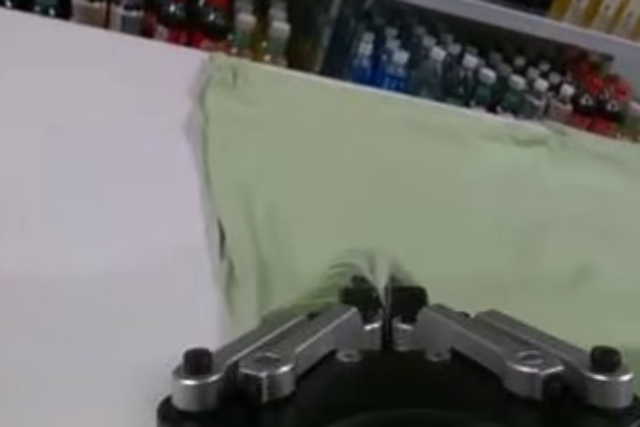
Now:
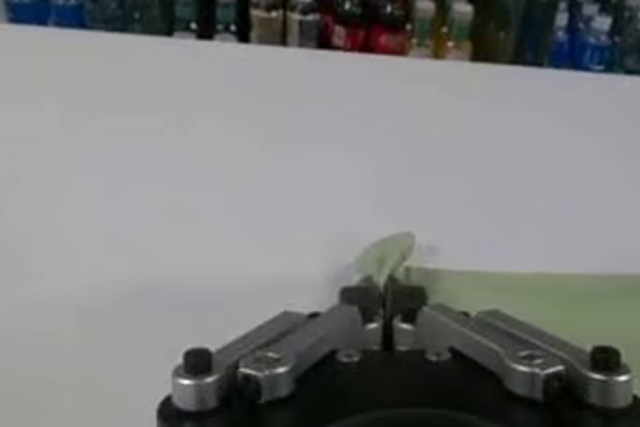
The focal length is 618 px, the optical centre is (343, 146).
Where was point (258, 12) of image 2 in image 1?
[80, 0]
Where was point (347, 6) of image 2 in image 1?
[172, 9]
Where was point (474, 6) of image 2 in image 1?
[292, 26]
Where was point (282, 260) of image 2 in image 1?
[55, 184]
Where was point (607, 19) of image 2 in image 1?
[405, 54]
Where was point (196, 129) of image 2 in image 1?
out of view
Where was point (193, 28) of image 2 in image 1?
[6, 6]
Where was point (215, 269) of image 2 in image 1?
out of view
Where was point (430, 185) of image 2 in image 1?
[192, 145]
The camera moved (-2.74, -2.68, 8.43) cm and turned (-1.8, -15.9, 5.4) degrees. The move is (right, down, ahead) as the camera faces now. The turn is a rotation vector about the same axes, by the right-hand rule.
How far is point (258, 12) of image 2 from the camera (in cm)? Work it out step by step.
In image 1: (80, 0)
Lens distortion: small
Corrected for the turn = (80, 0) rotated by (1.8, 15.9, -5.4) degrees = (252, 7)
Disparity in x = 252 - 258 = -6 px, too small to triangulate
Estimated depth: about 111.1 cm
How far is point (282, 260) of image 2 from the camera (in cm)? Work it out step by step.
In image 1: (55, 184)
Lens distortion: small
Corrected for the turn = (55, 184) rotated by (1.8, 15.9, -5.4) degrees = (248, 179)
Disparity in y = 179 - 260 = -81 px
Pixels from centre = 179 - 146 = 33 px
Depth = (focal length * move down - pixels from centre * move ahead) / disparity = (618 * (-2.68) - 33 * 8.43) / (-81) = (-1656.24 - 278.19) / (-81) = -1934.43 / (-81) = 23.9 cm
